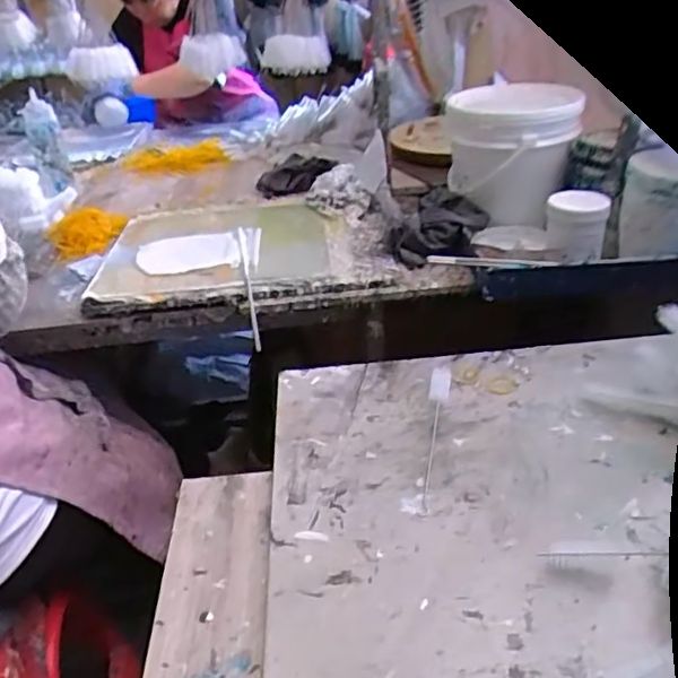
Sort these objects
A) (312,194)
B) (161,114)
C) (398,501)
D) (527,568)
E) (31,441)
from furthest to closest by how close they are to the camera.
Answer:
(161,114)
(312,194)
(31,441)
(398,501)
(527,568)

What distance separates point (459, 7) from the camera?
1342mm

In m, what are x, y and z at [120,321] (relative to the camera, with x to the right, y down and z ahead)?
(-0.309, -0.025, 0.937)

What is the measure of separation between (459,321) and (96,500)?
0.727 m

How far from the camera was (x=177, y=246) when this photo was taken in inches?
42.30

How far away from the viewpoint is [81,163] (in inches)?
66.53

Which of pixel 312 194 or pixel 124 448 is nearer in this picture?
pixel 124 448

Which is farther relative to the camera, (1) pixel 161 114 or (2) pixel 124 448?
(1) pixel 161 114

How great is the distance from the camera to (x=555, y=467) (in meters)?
0.568

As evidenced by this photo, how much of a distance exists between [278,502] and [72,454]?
33.5 centimetres

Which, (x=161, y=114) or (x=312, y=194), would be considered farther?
(x=161, y=114)

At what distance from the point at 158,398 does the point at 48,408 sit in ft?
3.254

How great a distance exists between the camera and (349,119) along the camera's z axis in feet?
5.554

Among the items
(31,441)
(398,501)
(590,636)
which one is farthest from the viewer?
(31,441)

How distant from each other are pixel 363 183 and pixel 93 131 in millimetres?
1299

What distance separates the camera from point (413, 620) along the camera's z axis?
0.448 meters

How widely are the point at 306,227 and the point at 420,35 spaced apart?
1.912ft

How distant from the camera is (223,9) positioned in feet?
7.884

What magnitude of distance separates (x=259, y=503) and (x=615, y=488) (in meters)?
0.293

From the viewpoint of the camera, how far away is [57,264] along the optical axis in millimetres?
1114

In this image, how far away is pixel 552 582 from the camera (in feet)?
1.521

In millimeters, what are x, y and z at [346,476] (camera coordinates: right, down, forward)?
(6, 119, 574)

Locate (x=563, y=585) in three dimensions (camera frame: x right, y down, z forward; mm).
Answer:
(156, 171, 460)
